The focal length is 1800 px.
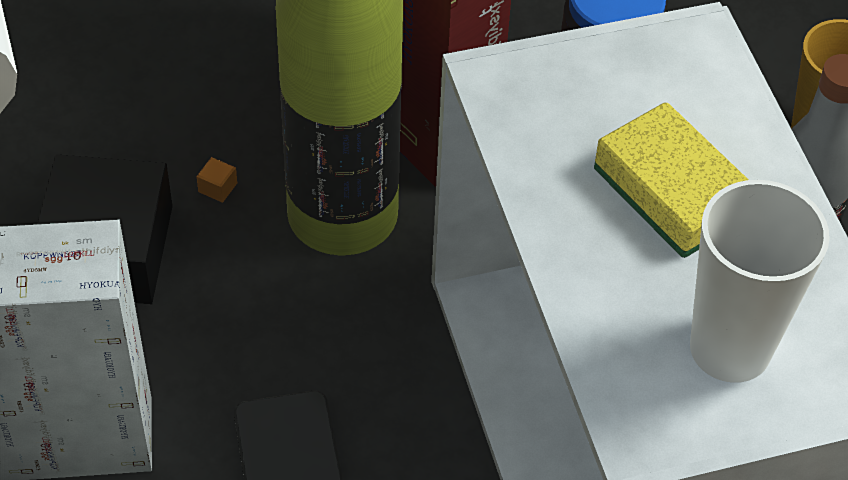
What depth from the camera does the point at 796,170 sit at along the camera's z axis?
1.133 m

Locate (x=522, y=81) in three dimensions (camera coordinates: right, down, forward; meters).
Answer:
(0.064, -0.103, 1.172)

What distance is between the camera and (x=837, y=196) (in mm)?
1287

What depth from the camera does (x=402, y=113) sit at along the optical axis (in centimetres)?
142.5

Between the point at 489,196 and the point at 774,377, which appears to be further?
the point at 489,196

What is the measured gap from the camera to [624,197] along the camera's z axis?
111.3 centimetres

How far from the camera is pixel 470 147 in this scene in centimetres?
125.7

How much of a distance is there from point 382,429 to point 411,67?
277 mm

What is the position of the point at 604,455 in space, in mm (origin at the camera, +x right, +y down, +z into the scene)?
(101, 120, 1006)

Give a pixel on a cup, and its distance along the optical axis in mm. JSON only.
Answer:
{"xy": [740, 299], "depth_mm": 960}

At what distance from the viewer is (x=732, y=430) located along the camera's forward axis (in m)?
1.018

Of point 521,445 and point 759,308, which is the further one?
point 521,445

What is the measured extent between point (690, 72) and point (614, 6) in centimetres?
21.5

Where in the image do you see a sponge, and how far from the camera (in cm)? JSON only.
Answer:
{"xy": [665, 173], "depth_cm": 109.2}

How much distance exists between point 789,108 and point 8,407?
69.5 cm

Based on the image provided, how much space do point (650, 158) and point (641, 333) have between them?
113 mm

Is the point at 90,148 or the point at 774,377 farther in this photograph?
the point at 90,148

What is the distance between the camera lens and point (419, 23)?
132.4 centimetres

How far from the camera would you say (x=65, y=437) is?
123.5 centimetres
